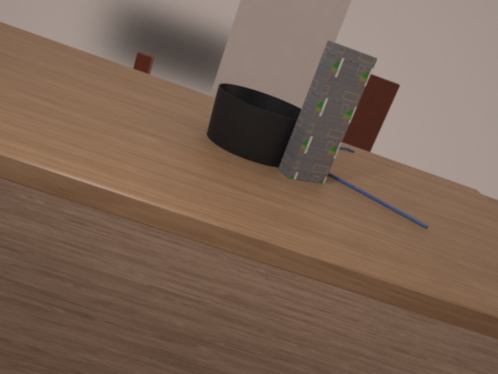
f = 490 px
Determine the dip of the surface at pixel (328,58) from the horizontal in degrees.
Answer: 90
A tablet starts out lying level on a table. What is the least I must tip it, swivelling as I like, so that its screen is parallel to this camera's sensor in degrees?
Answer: 71
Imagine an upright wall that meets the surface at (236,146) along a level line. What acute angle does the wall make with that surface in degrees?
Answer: 5
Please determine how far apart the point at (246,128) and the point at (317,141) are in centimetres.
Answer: 12
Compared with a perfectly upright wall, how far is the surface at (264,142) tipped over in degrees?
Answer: 4
